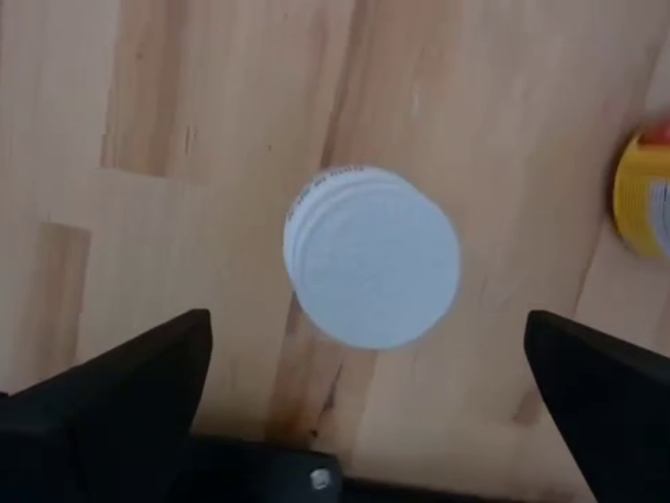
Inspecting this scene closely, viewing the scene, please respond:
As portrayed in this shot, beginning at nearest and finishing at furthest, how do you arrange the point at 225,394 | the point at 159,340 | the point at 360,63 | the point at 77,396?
the point at 77,396
the point at 159,340
the point at 360,63
the point at 225,394

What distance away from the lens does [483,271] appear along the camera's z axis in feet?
0.715

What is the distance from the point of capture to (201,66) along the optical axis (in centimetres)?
19.0

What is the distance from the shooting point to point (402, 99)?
0.199 metres

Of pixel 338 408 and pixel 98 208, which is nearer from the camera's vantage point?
pixel 98 208

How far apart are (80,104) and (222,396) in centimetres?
14.6

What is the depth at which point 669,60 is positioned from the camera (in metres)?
0.205

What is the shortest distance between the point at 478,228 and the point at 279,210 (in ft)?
0.306

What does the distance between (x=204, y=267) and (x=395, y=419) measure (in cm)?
12.2

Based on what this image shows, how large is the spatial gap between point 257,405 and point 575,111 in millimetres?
205

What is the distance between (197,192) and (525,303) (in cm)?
16.5

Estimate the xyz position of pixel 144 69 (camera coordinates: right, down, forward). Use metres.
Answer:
(-0.080, -0.076, 0.188)

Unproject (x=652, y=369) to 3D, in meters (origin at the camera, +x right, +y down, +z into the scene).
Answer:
(0.053, 0.020, 0.074)

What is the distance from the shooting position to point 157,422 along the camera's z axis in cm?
7.9

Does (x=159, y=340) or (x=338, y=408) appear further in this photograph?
(x=338, y=408)

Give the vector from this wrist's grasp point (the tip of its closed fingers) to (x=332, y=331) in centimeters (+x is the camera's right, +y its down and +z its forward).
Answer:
(-1.1, 0.1, 0.7)

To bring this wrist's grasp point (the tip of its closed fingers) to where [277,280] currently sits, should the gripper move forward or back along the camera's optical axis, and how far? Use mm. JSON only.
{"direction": "forward", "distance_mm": 101}

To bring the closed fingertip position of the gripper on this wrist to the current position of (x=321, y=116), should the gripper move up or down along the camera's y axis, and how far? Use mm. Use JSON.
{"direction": "up", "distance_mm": 79}

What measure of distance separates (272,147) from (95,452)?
15.5 cm

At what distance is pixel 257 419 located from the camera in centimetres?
22.4

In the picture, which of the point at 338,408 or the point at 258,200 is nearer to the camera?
the point at 258,200

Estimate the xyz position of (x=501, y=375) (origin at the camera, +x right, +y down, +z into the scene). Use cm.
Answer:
(8.5, 6.3, 23.0)

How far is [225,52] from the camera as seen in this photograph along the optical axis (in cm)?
19.0

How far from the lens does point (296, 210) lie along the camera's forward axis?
0.453 ft

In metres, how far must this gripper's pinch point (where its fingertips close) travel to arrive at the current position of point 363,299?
0.010

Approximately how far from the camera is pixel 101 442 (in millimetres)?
63

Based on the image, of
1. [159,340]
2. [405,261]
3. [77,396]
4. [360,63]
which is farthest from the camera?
[360,63]
